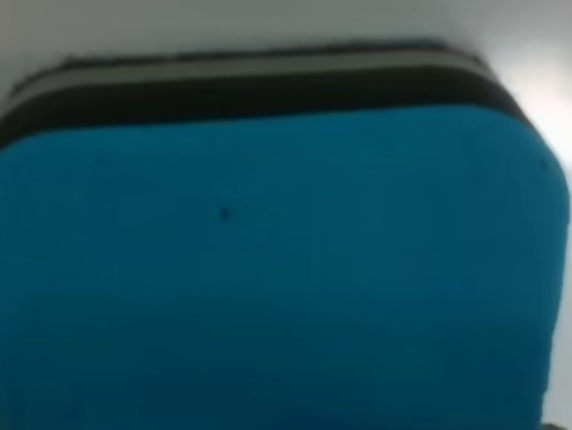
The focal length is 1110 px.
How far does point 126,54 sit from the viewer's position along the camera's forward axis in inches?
4.55

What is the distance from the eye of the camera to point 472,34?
11.9cm

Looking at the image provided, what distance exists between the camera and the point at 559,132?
0.126 m

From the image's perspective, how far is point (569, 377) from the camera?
0.143 metres

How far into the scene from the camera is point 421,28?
118 mm

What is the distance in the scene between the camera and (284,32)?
0.382ft
